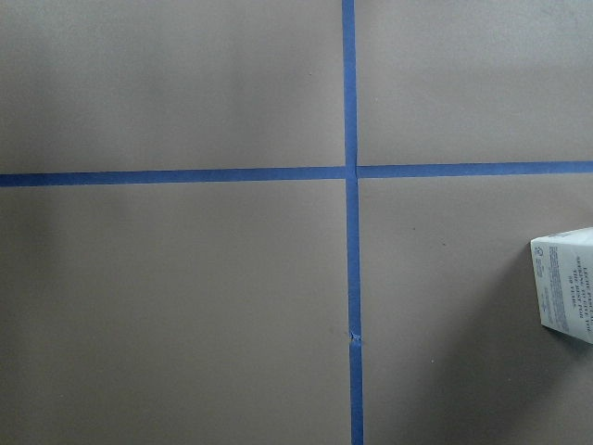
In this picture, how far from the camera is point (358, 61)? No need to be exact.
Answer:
0.34 meters
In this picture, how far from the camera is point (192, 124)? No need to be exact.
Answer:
0.34 meters
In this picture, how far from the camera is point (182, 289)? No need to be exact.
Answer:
0.34 meters
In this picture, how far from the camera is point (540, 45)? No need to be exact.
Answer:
0.34 meters
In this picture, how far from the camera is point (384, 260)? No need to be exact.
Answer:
0.35 meters
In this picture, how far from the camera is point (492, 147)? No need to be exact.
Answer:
0.35 meters
